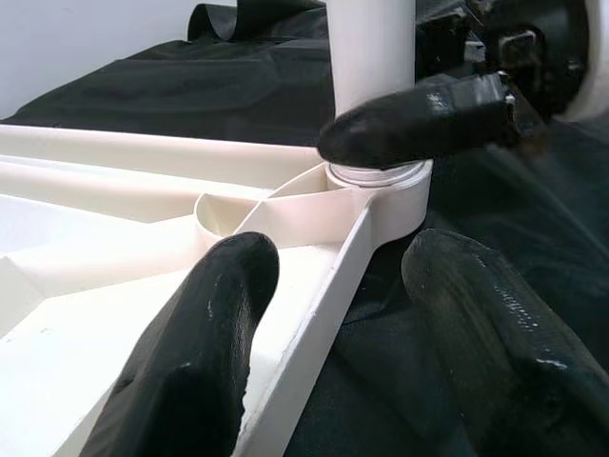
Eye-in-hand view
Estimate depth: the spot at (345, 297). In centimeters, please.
16.6 centimeters
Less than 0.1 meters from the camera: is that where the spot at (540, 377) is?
Yes
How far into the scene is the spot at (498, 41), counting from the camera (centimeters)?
14.5 centimeters
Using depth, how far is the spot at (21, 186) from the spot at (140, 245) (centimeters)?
15.3 centimeters
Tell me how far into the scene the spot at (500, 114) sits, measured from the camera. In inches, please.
5.7 inches
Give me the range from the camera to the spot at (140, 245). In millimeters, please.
203 millimeters
